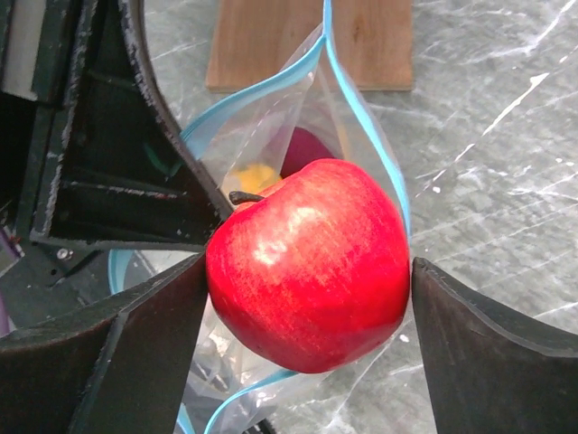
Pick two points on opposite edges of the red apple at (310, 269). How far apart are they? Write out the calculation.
Physical span ≈ 7.1 cm
Edges: (215, 307), (404, 233)
Apparent span = √((404 − 215)² + (307 − 233)²) = 203 px
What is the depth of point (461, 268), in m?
0.35
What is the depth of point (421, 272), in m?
0.13
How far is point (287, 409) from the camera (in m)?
0.33
